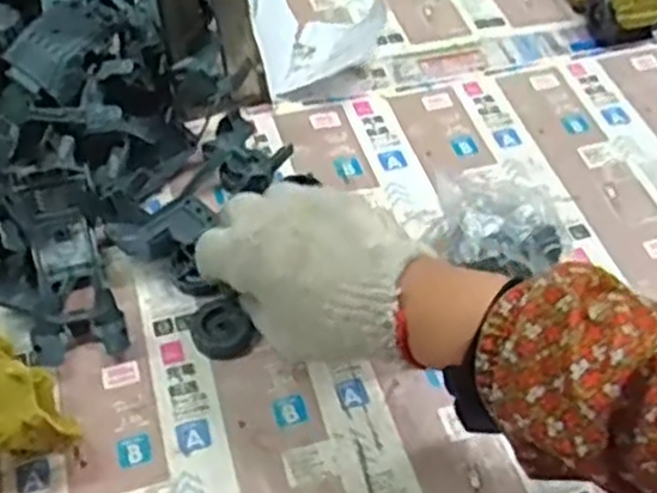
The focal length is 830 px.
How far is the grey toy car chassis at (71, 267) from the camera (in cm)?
54.3
